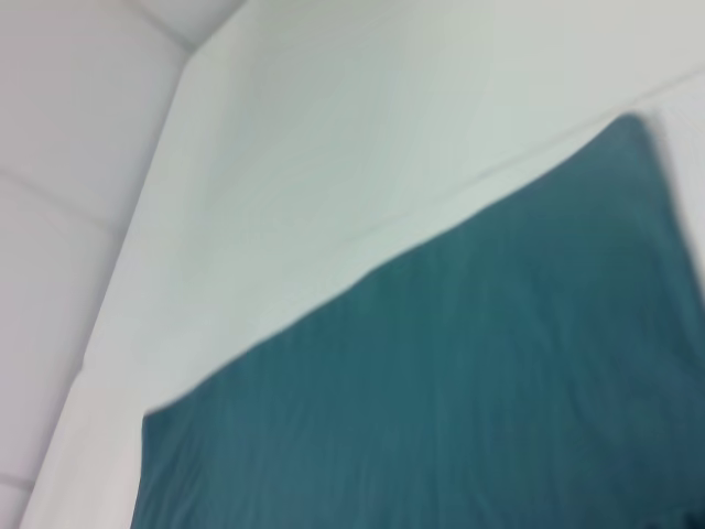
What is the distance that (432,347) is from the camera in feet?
1.398

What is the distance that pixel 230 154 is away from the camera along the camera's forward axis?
858mm

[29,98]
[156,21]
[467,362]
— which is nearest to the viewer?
[467,362]

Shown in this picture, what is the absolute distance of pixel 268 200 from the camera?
714 mm

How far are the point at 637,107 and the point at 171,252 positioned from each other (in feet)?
2.059

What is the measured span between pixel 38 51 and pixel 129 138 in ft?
0.589

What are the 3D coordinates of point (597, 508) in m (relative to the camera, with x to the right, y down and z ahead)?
(0.106, 0.107, 0.300)

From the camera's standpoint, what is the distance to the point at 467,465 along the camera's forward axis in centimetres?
36.6

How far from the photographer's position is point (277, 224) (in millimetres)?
673

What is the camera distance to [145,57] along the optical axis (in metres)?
1.153

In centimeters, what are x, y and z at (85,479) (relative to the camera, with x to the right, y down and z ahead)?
(-30.4, 23.6, 75.0)

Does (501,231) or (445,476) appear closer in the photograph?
(445,476)

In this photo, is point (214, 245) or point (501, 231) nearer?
point (501, 231)

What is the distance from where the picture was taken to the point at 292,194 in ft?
2.218

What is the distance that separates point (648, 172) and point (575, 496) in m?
0.174

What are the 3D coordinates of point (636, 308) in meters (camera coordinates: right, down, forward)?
(0.136, 0.020, 0.329)

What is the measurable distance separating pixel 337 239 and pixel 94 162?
2.103 ft

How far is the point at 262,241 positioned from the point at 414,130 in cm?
21.0

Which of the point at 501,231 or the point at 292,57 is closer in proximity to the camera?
the point at 501,231

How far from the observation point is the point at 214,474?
553mm

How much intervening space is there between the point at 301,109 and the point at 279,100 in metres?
0.073

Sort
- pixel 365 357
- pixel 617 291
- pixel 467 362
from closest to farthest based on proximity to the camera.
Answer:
pixel 617 291 < pixel 467 362 < pixel 365 357

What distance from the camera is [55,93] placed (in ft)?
3.379
